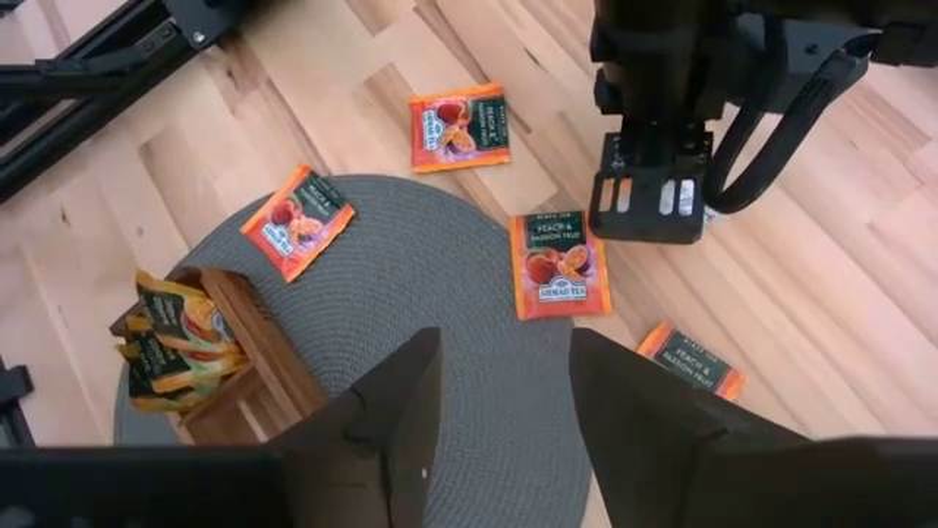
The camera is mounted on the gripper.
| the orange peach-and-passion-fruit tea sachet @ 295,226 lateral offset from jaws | Left: 14.6 cm |
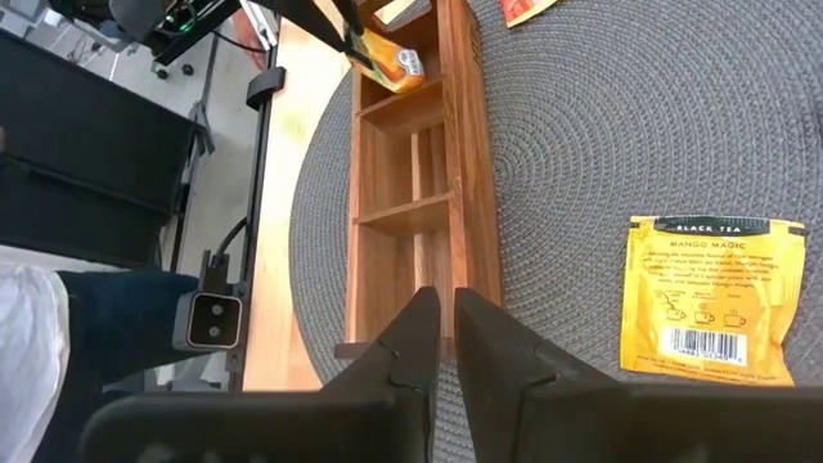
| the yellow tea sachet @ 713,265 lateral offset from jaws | Right: 12.8 cm |
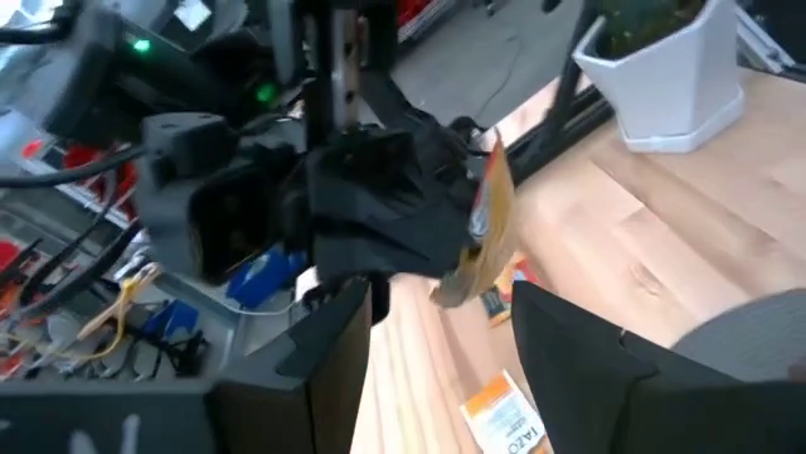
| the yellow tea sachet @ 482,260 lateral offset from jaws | Right: 1.9 cm |
